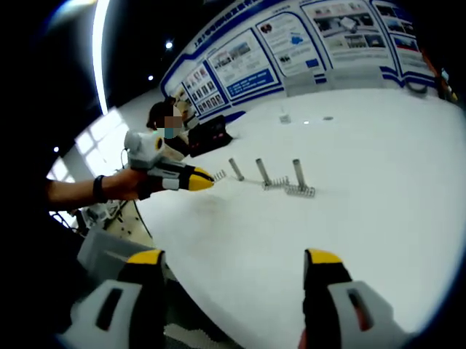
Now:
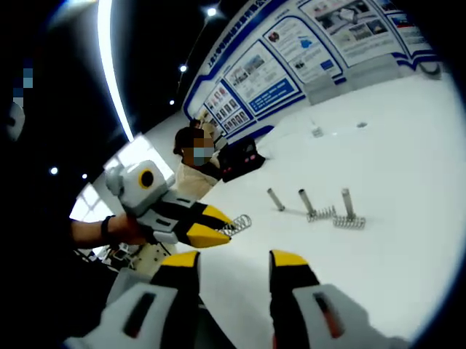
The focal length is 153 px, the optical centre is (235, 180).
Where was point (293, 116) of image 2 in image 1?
[266, 104]
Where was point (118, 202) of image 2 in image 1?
[86, 177]
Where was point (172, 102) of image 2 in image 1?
[150, 78]
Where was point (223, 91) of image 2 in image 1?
[203, 73]
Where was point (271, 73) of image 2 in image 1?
[255, 61]
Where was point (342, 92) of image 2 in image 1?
[319, 90]
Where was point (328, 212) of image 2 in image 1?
[282, 182]
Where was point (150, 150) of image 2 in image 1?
[122, 125]
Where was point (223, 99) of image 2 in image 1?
[202, 80]
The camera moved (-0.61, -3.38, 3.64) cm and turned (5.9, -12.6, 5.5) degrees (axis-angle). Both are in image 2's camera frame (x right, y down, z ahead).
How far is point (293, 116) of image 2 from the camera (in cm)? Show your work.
Same point in image 1: (266, 104)
Lens distortion: too large to triangulate
Depth ≈ 100.2 cm
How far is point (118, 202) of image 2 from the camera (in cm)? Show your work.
Same point in image 1: (86, 177)
Lens distortion: too large to triangulate
Depth ≈ 339.3 cm
